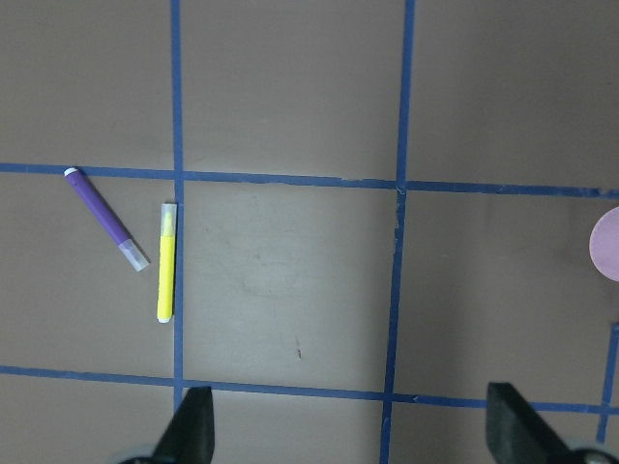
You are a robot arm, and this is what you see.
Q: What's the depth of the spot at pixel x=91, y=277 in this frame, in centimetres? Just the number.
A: 50.8
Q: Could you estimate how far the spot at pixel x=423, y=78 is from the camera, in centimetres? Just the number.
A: 46.2
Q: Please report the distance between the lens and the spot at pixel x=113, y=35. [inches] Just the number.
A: 18.5
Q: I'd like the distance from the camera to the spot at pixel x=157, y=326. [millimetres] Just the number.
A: 511
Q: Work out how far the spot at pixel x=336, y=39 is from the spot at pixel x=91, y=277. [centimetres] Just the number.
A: 37.4
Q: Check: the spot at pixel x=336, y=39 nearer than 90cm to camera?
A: Yes.
